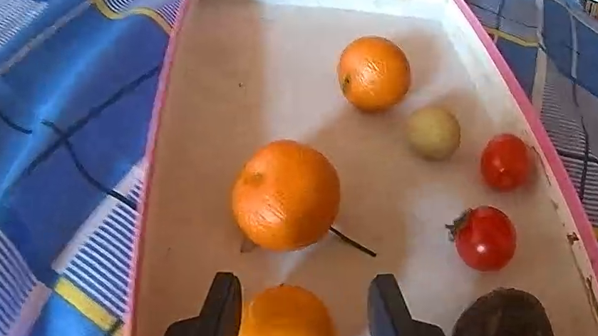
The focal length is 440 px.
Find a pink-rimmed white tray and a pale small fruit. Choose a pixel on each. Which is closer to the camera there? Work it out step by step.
Pink-rimmed white tray: pixel (278, 30), depth ≈ 27.4 cm
Pale small fruit: pixel (435, 133), depth ≈ 20.6 cm
Compare the depths: 20.6 < 27.4
Closer to the camera: pale small fruit
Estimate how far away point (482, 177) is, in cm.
21.6
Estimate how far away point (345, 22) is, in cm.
29.0
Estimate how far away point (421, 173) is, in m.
0.21
